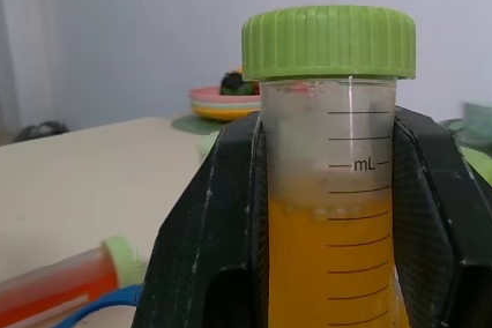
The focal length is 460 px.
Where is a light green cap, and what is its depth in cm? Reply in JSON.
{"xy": [128, 266], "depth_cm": 27.4}
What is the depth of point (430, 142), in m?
0.08
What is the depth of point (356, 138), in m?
0.08
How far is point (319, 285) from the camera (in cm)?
8.6
